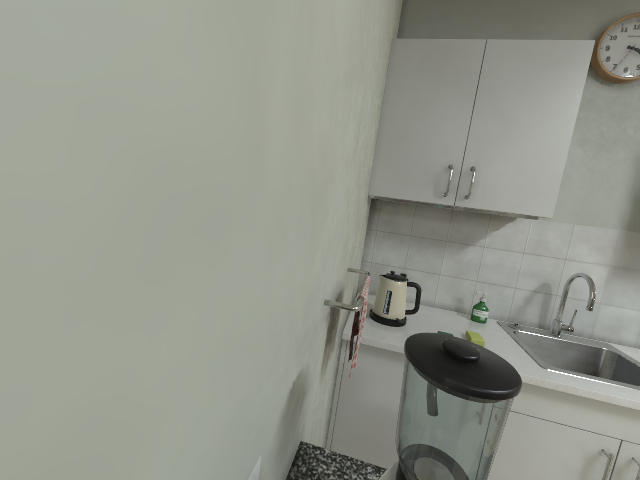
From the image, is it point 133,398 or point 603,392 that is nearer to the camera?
point 133,398

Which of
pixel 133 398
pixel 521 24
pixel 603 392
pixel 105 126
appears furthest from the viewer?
pixel 521 24

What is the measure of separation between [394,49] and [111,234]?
1.539 meters

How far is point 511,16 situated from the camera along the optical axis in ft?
4.835

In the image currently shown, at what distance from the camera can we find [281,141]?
0.279m

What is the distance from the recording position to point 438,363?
14.55 inches

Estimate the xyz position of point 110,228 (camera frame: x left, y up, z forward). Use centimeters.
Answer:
(8.8, 0.5, 12.0)

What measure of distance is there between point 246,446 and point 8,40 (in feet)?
1.239

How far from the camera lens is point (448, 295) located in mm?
1674

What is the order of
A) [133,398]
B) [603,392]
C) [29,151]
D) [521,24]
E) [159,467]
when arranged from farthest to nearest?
[521,24], [603,392], [159,467], [133,398], [29,151]

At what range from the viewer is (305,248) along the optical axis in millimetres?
431

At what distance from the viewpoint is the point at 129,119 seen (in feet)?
0.396

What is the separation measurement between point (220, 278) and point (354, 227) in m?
0.875

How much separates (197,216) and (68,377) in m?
0.095

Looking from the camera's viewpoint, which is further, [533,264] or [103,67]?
[533,264]

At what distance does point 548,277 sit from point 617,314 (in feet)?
1.213

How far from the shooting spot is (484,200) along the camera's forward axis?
1.285 m

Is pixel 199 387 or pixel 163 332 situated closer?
pixel 163 332

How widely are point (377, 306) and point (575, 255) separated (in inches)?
43.67

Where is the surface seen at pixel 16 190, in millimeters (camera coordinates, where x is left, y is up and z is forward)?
(94, 15, 88)

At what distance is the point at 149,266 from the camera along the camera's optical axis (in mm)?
144

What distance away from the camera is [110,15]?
0.350 feet

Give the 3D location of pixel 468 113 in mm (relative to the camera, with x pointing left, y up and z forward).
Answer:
(-660, 562, 1267)
